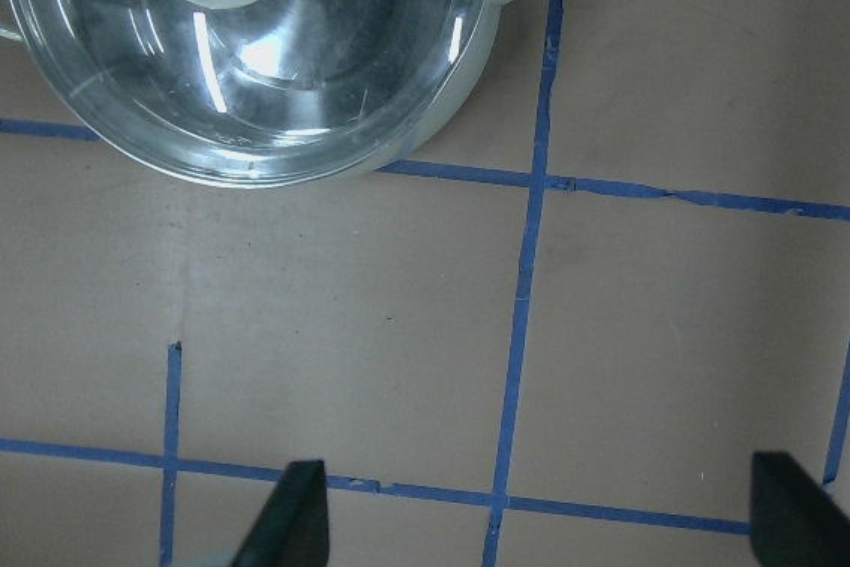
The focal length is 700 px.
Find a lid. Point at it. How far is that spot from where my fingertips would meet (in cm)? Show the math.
Where the fingertips would meet: pixel (534, 470), depth ≈ 16.0 cm
Lid: pixel (291, 9), depth ≈ 43.0 cm
Ahead = object depth − fingertip depth = 43.0 − 16.0 = 27.0 cm
Right of the fingertips ≈ -13.0 cm
Down from the fingertips ≈ -18.7 cm
Distance = √(ahead² + right² + down²) = √(27.0² + (-13.0)² + (-18.7)²) = 35.3 cm
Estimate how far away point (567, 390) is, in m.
0.503
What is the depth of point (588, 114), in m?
0.476
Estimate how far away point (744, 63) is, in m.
0.469
